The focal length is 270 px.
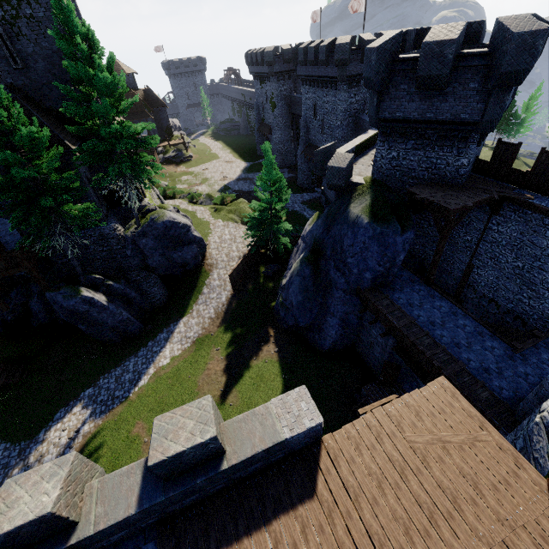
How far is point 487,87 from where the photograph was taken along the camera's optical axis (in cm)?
1168

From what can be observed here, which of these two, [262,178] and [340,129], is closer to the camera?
[262,178]

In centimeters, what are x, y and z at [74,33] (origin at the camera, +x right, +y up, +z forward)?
(-1026, 1237, 1406)

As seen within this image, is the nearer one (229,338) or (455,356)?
(455,356)

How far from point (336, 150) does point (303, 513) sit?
73.7ft

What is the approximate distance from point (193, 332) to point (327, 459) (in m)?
18.1

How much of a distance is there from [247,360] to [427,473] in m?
15.4

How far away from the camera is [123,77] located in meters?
15.6

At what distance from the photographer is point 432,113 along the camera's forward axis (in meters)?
13.5

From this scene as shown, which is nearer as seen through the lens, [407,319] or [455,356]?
[455,356]

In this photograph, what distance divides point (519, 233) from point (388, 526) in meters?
15.1

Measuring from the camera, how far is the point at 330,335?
19.4 meters

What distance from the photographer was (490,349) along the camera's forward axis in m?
12.9

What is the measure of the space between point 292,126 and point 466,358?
4784 centimetres

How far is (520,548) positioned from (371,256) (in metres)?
12.7

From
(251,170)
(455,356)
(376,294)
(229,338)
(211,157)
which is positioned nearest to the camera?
(455,356)

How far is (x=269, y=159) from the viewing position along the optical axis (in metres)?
22.1

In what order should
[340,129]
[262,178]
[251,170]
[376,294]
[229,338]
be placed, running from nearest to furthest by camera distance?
1. [376,294]
2. [229,338]
3. [262,178]
4. [340,129]
5. [251,170]

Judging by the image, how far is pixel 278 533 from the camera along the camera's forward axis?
226 inches

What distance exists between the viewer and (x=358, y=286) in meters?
16.9

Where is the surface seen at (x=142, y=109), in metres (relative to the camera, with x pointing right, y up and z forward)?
(-25.14, 31.53, 52.41)

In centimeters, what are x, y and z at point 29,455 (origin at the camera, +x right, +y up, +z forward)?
(-1508, -1117, 1691)

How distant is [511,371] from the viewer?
39.3 ft
